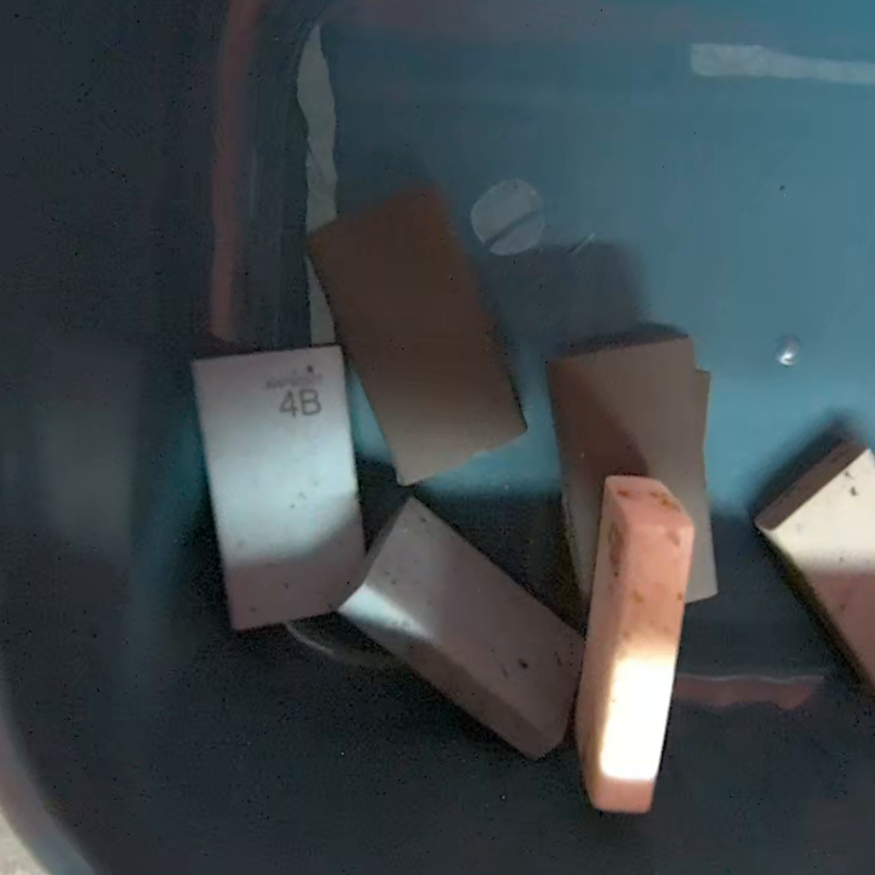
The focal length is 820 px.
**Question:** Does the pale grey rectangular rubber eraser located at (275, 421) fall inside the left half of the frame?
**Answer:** yes

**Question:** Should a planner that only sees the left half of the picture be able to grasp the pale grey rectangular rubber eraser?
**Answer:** yes

